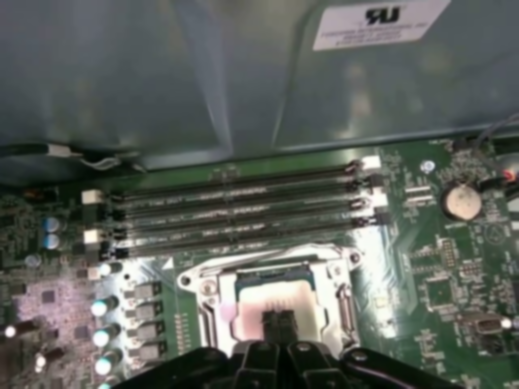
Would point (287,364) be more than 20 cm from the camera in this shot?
no
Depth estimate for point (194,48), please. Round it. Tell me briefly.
Point (194,48) has a depth from the camera of 8 cm.
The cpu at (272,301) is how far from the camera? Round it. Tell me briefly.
From where the picture was taken, the cpu at (272,301) is about 17 cm away.
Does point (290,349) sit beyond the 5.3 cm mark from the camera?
yes
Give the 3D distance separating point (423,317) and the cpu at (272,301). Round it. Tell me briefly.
As the crow flies, point (423,317) to the cpu at (272,301) is 8 cm.
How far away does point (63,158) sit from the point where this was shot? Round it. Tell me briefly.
Along the camera's viewing axis, point (63,158) is 15 cm out.
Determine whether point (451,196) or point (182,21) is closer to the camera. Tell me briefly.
Between point (182,21) and point (451,196), the nearer to the camera turns out to be point (182,21).
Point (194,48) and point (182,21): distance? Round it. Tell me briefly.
The distance separating point (194,48) and point (182,21) is roughly 1 cm.
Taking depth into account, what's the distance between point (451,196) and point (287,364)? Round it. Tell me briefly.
distance from point (451,196) to point (287,364) is roughly 14 cm
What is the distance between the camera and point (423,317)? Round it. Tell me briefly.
From the viewpoint of this photo, point (423,317) is 18 cm away.
